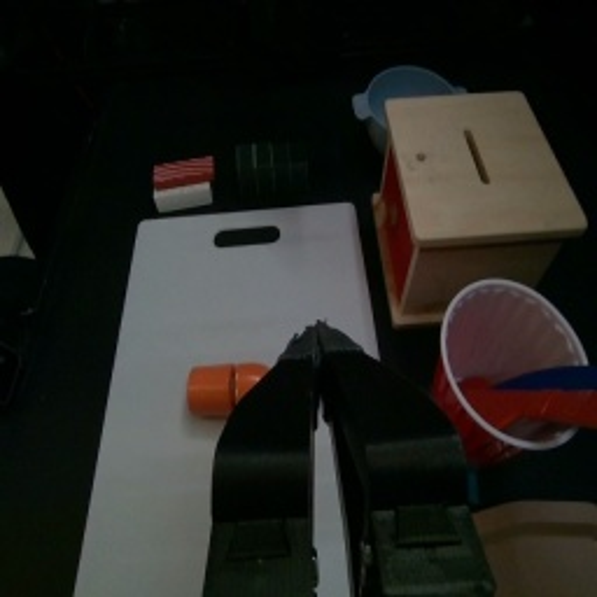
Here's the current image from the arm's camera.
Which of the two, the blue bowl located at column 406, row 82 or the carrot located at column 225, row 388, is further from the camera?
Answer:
The blue bowl.
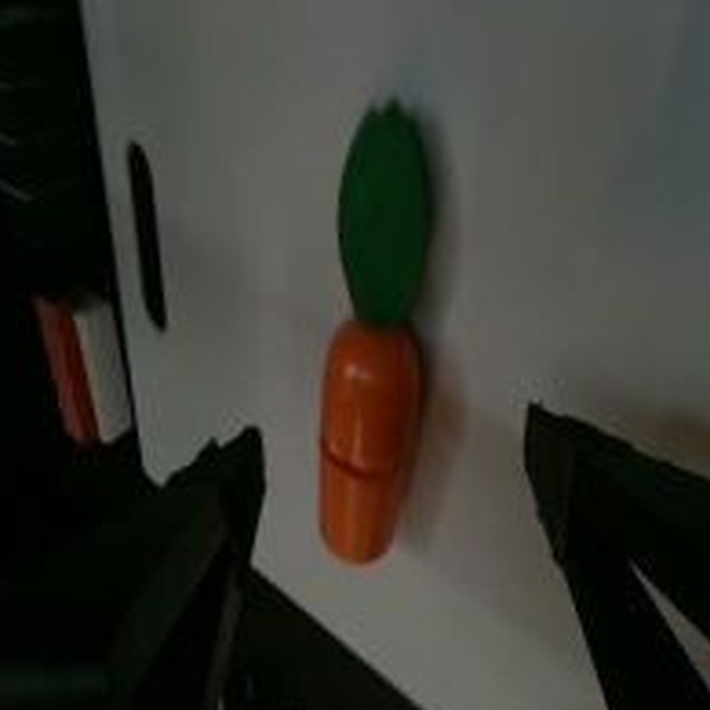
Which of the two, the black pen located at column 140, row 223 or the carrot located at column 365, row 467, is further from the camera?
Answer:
The black pen.
